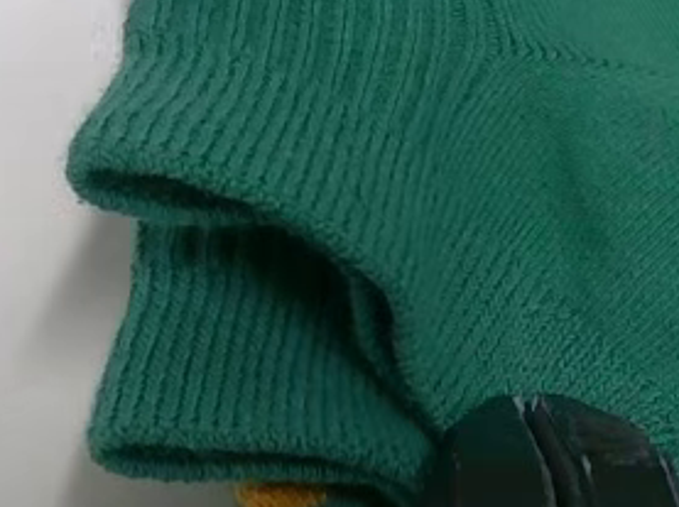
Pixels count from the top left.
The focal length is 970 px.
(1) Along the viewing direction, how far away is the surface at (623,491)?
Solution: Approx. 7.0 cm.
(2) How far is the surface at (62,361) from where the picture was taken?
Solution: Approx. 11.7 cm.
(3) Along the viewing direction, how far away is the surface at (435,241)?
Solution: Approx. 9.7 cm.
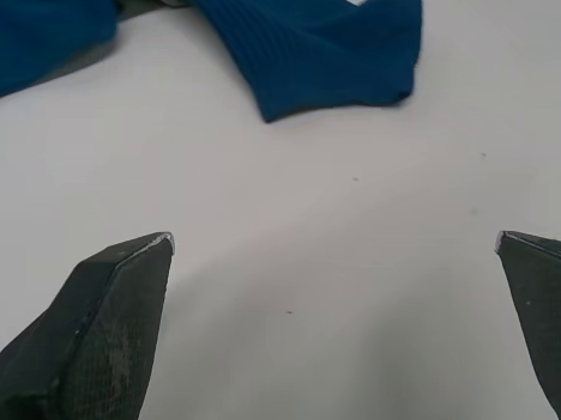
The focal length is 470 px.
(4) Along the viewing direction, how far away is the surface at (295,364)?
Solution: Approx. 14.1 cm.
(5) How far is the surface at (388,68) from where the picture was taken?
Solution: Approx. 21.0 cm.
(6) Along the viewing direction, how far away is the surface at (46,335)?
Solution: Approx. 6.2 cm.
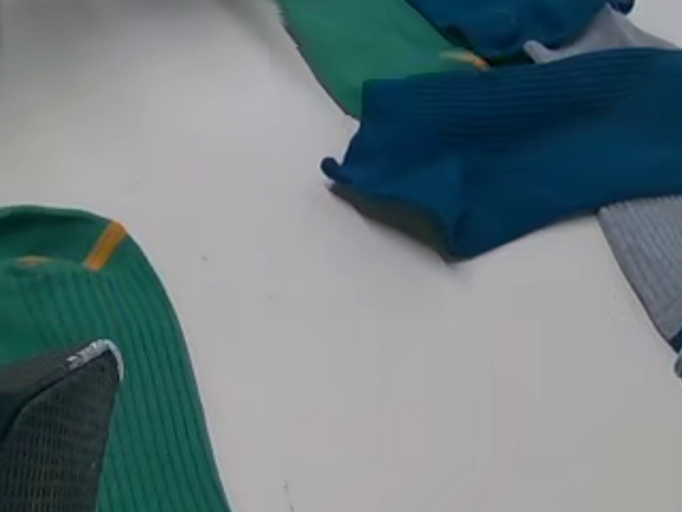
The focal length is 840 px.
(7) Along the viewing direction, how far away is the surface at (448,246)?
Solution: Approx. 30.6 cm.
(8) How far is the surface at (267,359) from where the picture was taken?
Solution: Approx. 27.1 cm.
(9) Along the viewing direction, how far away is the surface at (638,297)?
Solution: Approx. 30.2 cm.
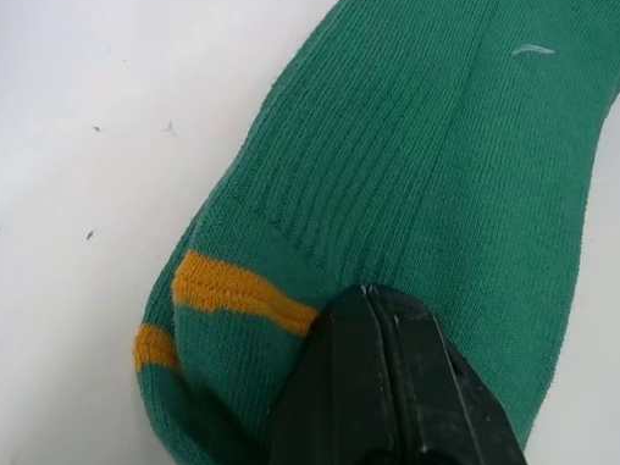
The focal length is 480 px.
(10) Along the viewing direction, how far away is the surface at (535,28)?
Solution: Approx. 12.4 cm.
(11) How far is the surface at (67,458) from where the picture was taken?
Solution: Approx. 8.6 cm.
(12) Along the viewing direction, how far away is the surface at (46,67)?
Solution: Approx. 12.8 cm.
